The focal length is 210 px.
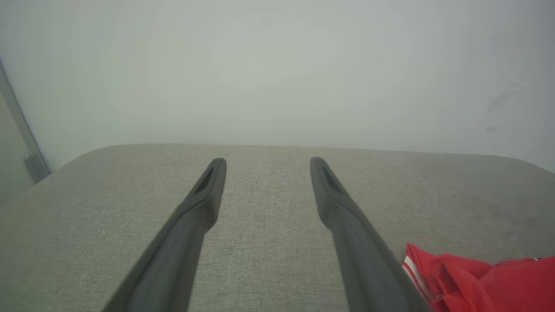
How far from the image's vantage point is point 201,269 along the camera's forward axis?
0.693 ft

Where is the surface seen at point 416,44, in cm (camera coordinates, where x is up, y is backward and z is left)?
(27.4, -54.5, -36.9)

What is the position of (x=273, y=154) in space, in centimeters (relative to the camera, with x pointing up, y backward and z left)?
(-1.2, -44.0, 0.5)

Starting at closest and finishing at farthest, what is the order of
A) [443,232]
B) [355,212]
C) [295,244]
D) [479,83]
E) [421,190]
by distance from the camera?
[355,212]
[295,244]
[443,232]
[421,190]
[479,83]

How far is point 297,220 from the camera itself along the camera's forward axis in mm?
274

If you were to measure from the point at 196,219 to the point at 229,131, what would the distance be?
1.911 feet

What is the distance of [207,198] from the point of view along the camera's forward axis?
7.6cm

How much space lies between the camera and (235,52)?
53.9 centimetres

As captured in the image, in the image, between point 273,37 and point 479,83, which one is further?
point 479,83

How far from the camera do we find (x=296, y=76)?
1.870 feet

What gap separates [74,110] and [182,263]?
799 mm

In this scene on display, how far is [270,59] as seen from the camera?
549mm

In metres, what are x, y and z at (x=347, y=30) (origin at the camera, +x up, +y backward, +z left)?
(0.296, -0.524, -0.178)

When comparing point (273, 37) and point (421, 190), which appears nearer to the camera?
point (421, 190)

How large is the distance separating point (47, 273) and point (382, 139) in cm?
75.6

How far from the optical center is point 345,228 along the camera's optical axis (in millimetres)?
69

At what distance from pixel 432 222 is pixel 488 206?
12.4 cm

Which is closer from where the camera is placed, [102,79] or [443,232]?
[443,232]

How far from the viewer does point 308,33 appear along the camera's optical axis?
20.64 inches

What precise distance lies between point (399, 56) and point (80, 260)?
73.5cm

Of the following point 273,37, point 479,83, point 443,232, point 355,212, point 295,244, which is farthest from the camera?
point 479,83

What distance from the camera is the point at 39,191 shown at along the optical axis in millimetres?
315

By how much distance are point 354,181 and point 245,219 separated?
0.643 ft
